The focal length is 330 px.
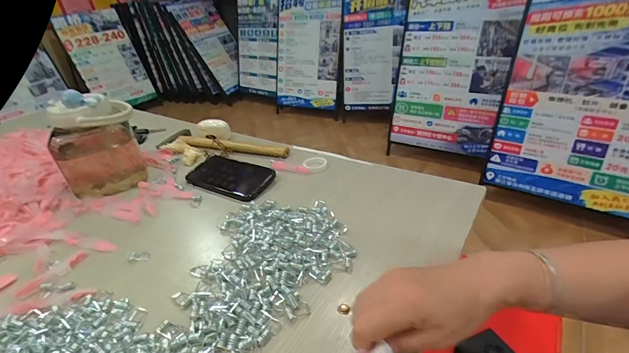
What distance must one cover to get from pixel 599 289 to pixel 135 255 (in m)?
0.471

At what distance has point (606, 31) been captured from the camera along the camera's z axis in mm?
1371

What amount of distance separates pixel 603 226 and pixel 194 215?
1.753 metres

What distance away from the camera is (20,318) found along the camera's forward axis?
331mm

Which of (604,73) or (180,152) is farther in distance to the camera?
(604,73)

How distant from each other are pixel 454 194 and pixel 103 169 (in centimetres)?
61.5

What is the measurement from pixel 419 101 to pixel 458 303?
1935mm

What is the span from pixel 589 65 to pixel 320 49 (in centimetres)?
174.7

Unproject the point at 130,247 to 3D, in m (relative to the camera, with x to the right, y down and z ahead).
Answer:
(-0.236, 0.091, 0.421)

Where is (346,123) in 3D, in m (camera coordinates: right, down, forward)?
(0.274, -0.451, 2.779)

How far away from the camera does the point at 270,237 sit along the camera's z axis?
0.396 m

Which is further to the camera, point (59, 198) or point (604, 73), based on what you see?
point (604, 73)

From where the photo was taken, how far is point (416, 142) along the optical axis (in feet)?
6.729

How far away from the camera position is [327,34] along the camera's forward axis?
2.529 metres

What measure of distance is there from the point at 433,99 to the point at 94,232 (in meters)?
1.880

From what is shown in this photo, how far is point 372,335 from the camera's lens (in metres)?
0.239

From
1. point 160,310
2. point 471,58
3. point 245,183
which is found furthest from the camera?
point 471,58

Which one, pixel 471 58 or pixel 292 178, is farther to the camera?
pixel 471 58

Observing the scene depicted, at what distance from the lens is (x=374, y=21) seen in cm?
228.2

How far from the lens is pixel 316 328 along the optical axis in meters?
0.298

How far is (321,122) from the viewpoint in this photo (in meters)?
2.844

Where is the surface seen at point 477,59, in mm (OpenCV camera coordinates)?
(915, -660, 1844)

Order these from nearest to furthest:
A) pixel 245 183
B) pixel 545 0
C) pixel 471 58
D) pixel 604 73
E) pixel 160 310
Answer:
pixel 160 310, pixel 245 183, pixel 604 73, pixel 545 0, pixel 471 58
